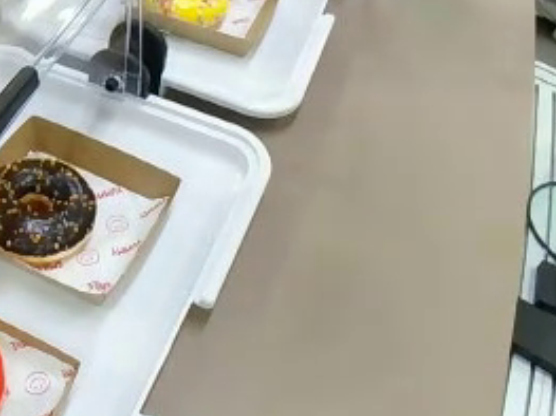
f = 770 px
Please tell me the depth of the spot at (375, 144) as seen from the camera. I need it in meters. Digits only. 0.730
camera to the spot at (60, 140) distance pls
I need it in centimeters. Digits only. 61.5
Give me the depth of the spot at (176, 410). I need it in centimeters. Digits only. 52.4
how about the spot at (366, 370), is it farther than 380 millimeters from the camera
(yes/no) yes
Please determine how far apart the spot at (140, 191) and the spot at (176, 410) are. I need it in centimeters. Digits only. 19.0
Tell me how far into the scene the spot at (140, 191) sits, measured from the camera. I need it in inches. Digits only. 24.4
